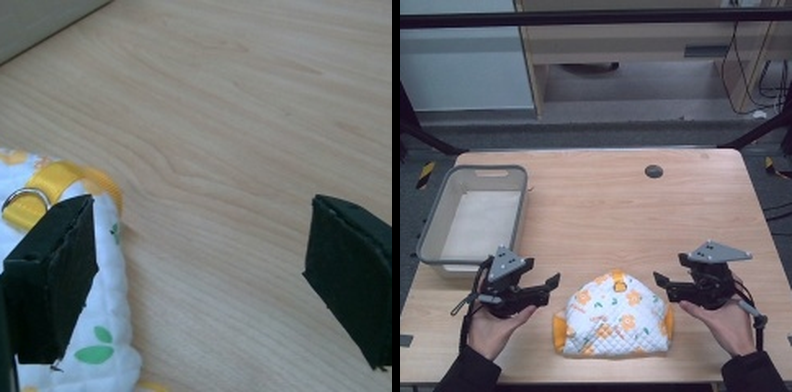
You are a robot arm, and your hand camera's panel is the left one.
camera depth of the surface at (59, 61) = 34 cm.
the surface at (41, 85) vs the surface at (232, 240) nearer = The surface at (232, 240).
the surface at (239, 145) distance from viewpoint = 26 cm.
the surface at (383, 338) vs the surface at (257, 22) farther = The surface at (257, 22).
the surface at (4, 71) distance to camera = 33 cm.
